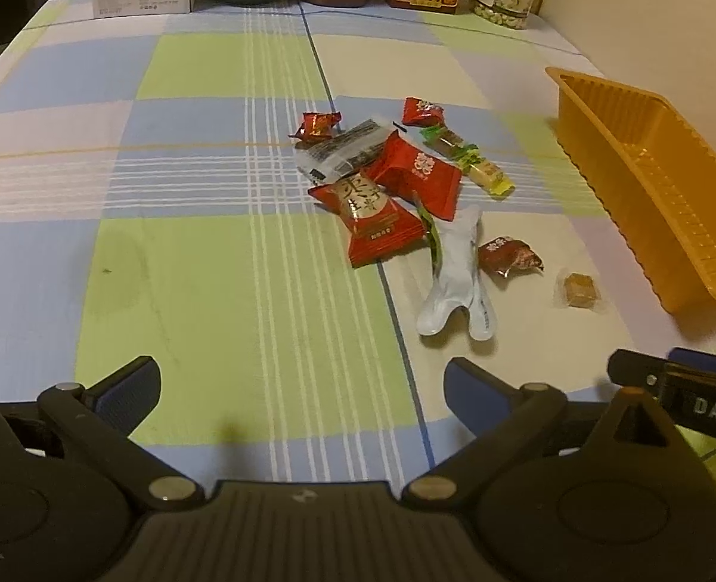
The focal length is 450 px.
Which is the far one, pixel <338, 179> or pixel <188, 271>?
pixel <338, 179>
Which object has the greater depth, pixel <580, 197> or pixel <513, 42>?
pixel <513, 42>
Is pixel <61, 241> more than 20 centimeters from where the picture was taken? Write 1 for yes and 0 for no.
1
